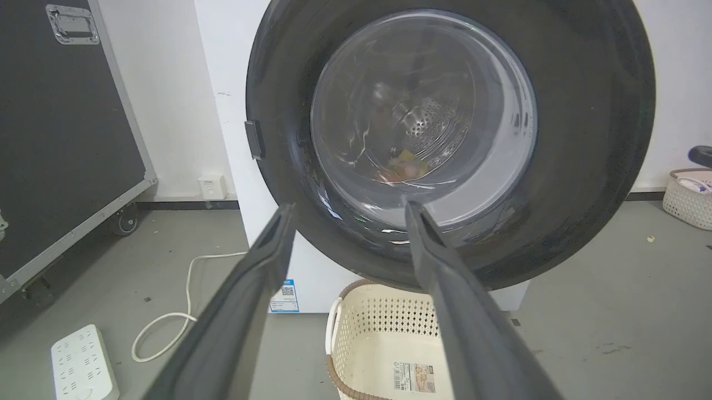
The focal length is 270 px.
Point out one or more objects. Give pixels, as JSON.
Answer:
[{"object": "door", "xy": [601, 139]}]

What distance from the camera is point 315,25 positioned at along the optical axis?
14.59 inches

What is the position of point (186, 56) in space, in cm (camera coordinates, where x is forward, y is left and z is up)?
(90.5, 57.8, 46.9)

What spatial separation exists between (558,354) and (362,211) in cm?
54.6

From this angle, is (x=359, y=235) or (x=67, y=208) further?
(x=67, y=208)

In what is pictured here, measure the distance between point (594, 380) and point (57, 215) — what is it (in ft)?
4.532

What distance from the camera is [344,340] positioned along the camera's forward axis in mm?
549

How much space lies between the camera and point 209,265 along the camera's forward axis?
34.28 inches

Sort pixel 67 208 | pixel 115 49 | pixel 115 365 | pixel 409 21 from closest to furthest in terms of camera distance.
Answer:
pixel 409 21, pixel 115 365, pixel 67 208, pixel 115 49

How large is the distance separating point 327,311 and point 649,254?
1037 mm

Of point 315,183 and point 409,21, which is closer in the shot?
point 409,21

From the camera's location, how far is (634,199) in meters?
1.097

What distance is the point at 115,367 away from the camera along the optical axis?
58.0 centimetres

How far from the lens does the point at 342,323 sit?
1.766 ft

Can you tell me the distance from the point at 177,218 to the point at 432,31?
1.206 meters

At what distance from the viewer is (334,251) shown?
0.490 m

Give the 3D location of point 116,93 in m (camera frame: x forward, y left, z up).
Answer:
(0.918, 0.840, 0.354)

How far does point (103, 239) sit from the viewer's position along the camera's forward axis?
1031 mm
